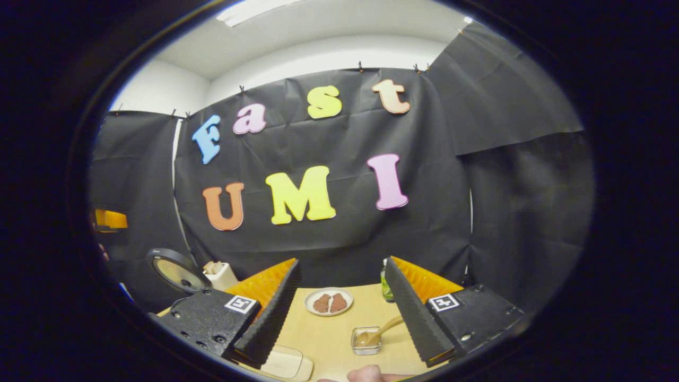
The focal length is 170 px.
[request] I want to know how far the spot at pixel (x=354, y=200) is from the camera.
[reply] 83.8 cm or so.
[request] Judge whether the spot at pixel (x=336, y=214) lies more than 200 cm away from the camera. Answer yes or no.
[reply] no
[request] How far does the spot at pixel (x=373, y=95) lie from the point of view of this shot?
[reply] About 84.2 cm.
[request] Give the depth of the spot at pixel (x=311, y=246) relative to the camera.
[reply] Somewhere near 83.8 cm.
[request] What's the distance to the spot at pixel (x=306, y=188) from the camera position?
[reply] 86.1 cm from the camera.
